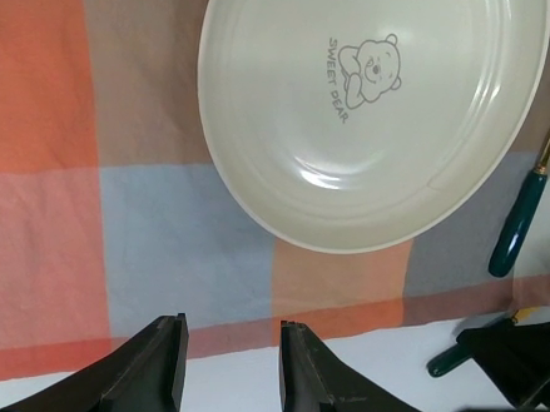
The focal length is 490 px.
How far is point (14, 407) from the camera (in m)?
0.08
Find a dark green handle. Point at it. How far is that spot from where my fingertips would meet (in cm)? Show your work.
Where the fingertips would meet: at (229, 331), depth ≈ 14.9 cm
Dark green handle: at (520, 224), depth ≈ 34.9 cm
Forward = object depth − fingertip depth = 34.9 − 14.9 = 20.0 cm
Right of the fingertips ≈ 20.0 cm
Down from the fingertips ≈ -5.3 cm
Straight-line distance = √(forward² + right² + down²) = √(20.0² + 20.0² + (-5.3)²) = 28.8 cm
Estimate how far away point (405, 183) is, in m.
0.31
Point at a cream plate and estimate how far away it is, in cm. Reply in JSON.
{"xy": [375, 97], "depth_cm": 27.5}
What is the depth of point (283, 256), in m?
0.31
